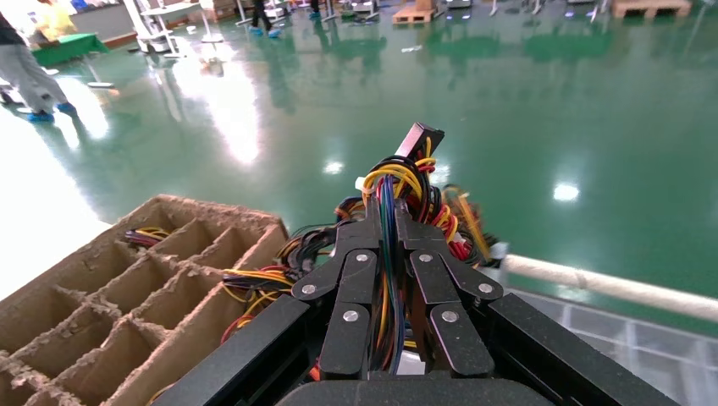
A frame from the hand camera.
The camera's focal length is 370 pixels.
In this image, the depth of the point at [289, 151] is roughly 2946 mm.
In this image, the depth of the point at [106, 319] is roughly 463 mm.
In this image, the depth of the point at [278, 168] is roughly 2749 mm.
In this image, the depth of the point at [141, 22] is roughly 5565 mm.
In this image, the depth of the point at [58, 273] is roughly 506 mm.
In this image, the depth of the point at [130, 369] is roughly 434 mm.
